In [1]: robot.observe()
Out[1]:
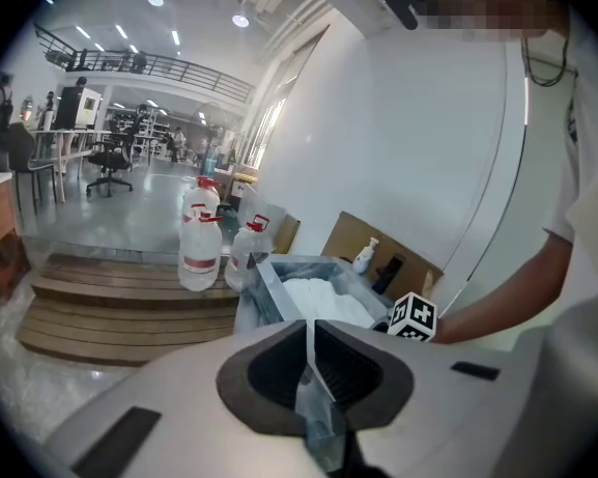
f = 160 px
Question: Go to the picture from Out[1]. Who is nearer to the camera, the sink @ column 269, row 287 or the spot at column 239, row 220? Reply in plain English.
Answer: Looking at the sink @ column 269, row 287 and the spot at column 239, row 220, what sits nearer the lens is the sink @ column 269, row 287.

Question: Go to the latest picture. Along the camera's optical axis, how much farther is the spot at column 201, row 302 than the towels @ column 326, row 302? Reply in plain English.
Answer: Seen from the camera, the spot at column 201, row 302 lies further off than the towels @ column 326, row 302 by about 452 mm.

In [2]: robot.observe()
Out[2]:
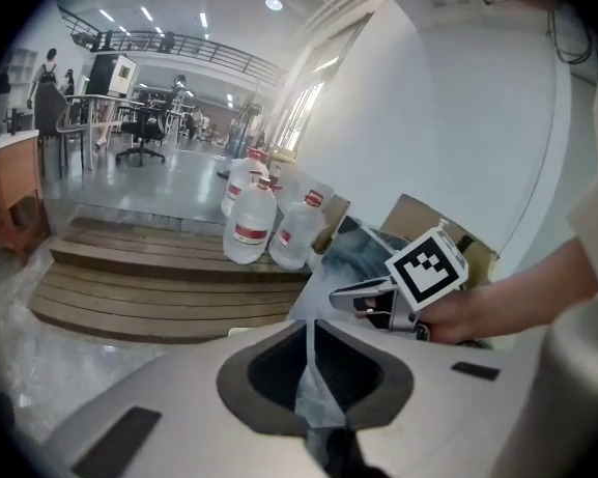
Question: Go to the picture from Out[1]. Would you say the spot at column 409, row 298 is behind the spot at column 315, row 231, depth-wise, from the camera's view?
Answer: No

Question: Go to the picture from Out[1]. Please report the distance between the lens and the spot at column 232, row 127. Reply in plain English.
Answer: The spot at column 232, row 127 sits 4981 mm from the camera.

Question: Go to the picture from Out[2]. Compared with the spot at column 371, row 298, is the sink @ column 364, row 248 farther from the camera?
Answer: Yes

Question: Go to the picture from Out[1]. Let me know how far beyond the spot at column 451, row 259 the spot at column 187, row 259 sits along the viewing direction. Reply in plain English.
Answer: Relative to the spot at column 451, row 259, the spot at column 187, row 259 is further back by 420 mm.

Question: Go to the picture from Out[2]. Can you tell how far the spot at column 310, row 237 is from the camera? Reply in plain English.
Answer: The spot at column 310, row 237 is at a depth of 1090 mm.

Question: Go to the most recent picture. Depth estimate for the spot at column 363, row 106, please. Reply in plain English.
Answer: Measured from the camera, the spot at column 363, row 106 is 1164 mm away.

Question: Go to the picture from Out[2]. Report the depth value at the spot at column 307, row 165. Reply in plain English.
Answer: The spot at column 307, row 165 appears at a camera distance of 1880 mm.

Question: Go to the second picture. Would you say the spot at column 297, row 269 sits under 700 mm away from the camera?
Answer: No

